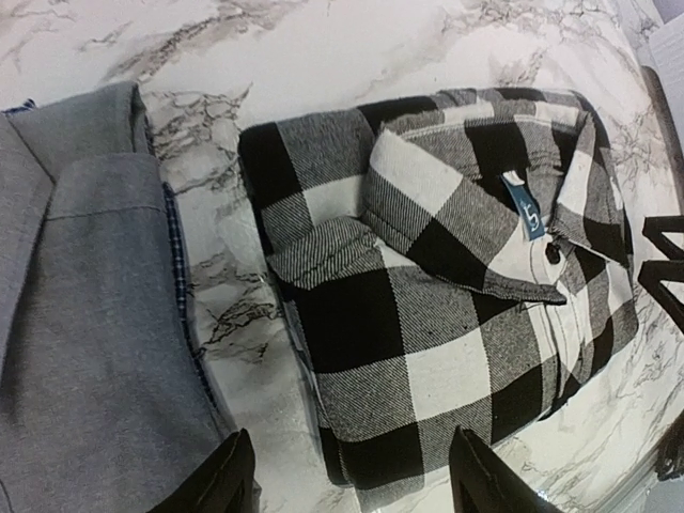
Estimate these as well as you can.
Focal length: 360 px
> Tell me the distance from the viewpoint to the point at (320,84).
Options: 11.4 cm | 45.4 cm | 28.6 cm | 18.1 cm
18.1 cm
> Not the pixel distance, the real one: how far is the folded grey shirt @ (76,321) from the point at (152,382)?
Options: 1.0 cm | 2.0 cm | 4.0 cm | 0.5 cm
4.0 cm
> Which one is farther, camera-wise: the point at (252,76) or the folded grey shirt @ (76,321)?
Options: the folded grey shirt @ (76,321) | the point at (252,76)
the point at (252,76)
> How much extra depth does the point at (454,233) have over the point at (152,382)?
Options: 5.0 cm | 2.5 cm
2.5 cm
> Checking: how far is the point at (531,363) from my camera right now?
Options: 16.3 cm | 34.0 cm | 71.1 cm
16.3 cm
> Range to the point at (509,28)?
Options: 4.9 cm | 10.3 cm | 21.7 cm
21.7 cm
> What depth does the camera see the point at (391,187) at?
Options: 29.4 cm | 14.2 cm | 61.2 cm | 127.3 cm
14.2 cm
